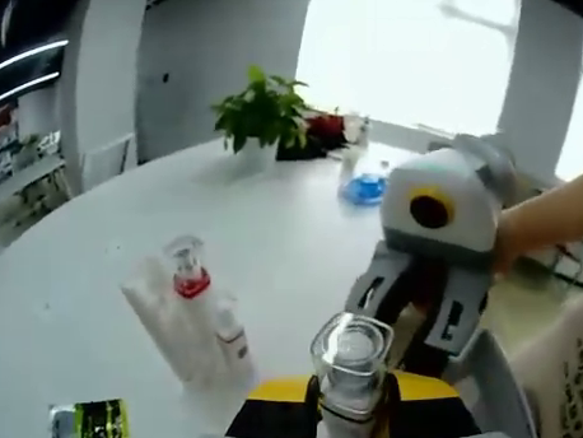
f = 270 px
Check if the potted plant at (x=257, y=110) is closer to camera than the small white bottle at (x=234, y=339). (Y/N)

N

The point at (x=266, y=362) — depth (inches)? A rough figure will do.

12 inches

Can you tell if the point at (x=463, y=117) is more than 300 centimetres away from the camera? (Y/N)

N

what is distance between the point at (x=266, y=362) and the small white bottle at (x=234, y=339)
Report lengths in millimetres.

89 millimetres

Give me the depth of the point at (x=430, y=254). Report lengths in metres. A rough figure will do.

0.16 metres

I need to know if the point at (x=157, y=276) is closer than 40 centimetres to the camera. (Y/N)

Y

